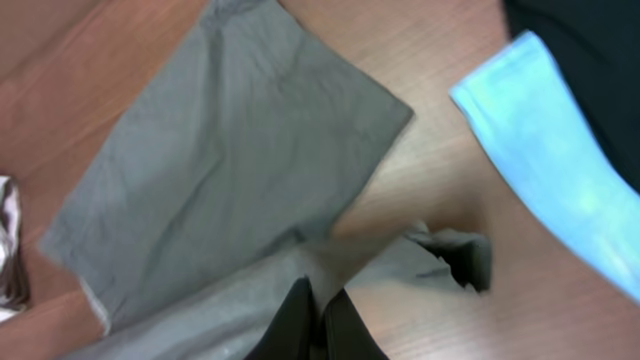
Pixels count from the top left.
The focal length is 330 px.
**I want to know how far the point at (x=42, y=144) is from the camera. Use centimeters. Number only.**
50.8

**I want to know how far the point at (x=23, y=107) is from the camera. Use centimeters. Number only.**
51.9

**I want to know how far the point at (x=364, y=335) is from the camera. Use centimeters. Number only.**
6.2

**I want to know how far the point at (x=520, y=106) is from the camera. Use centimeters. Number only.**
28.6

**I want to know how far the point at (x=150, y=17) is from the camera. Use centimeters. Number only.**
42.8

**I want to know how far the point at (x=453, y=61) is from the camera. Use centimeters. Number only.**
31.0

